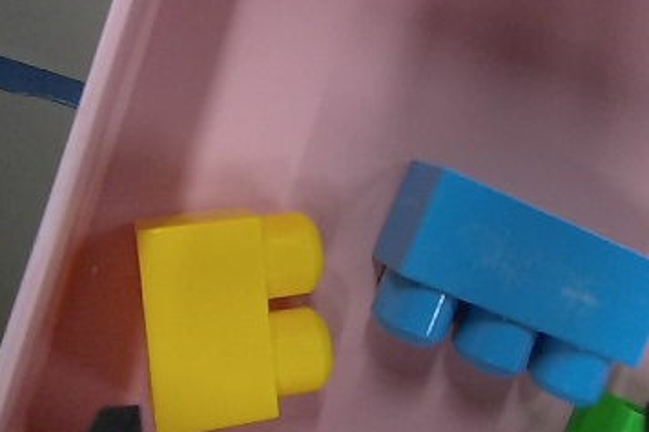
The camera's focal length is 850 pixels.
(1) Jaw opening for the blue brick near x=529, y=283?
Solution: About 5.7 cm.
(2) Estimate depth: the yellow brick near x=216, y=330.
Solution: Roughly 25.7 cm from the viewpoint.
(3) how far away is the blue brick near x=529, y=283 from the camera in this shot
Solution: I'd estimate 28.2 cm.
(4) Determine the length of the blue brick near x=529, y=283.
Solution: Somewhere around 10.0 cm.
